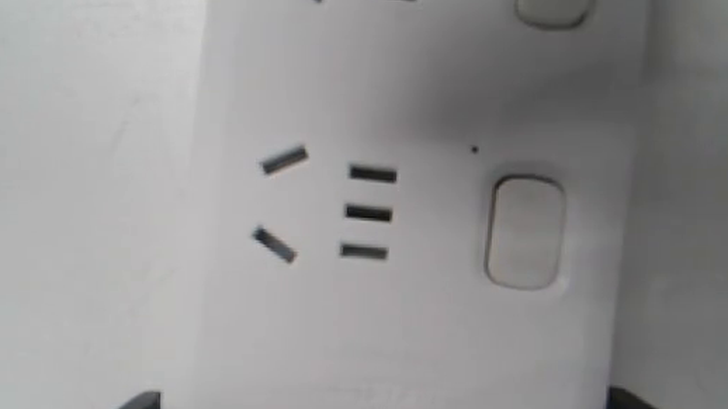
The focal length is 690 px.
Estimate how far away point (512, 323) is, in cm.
10.6
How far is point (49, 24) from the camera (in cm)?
14.2
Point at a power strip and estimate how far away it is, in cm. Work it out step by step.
Position in the image: (416, 149)
Opposite edges: (213, 222), (618, 268)
Size in the image = √((618 - 213)² + (268 - 222)²) = 408 px
Physical size ≈ 6.3 cm
Distance from the camera = focal length × physical size / size in the image = 690 × 6.3 / 408 = 10.7 cm
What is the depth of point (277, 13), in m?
0.107
